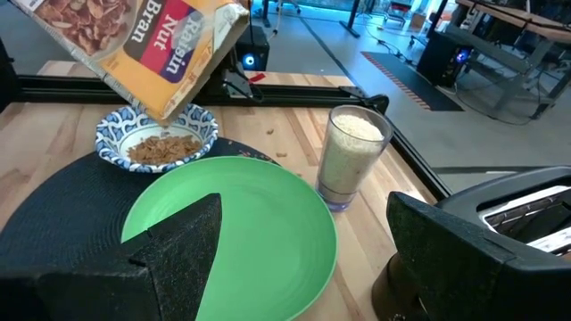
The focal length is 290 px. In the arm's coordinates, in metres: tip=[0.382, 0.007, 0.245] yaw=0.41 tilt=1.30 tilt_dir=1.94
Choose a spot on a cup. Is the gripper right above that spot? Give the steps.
Cup: pixel (355, 144)
Where the gripper would land: below the image
Error right in the image ≈ 0.089 m
Error up in the image ≈ 0.228 m
Image right, in the arm's axes = (cos(yaw), sin(yaw)) = (cos(0.41), sin(0.41)) = (0.917, 0.399)
Image up, in the arm's axes = (-sin(yaw), cos(yaw)) = (-0.399, 0.917)
Move = error right × image right + error up × image up = 0.089 × (0.917, 0.399) + 0.228 × (-0.399, 0.917) = (-0.009, 0.245) m
Goal = tip + move = (0.382, 0.007) + (-0.009, 0.245) = (0.373, 0.252) m
Distance to move = √((-0.009)² + 0.245²) = 0.245 m
Lined up (within 0.02 m)? 0.245 ≥ 0.02, so no
